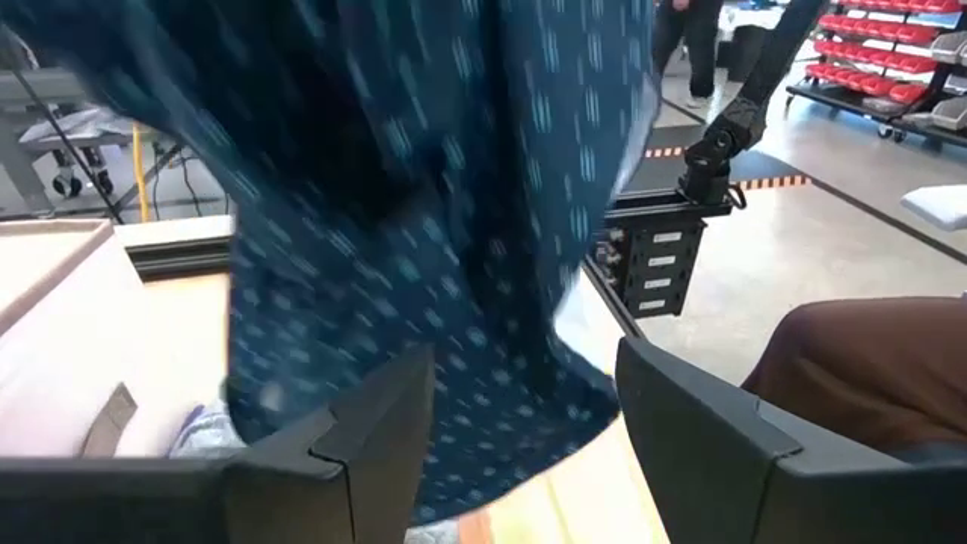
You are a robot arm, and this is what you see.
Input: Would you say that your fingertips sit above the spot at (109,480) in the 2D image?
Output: Yes.
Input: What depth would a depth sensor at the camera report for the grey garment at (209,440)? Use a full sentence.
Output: Measured from the camera, the grey garment at (209,440) is 357 millimetres away.
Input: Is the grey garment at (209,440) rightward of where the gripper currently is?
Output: no
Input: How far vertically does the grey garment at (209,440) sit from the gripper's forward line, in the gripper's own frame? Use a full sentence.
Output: From the hand camera's perspective, the grey garment at (209,440) is offset from the gripper centerline by 179 millimetres down.
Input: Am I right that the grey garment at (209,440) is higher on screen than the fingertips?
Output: No.
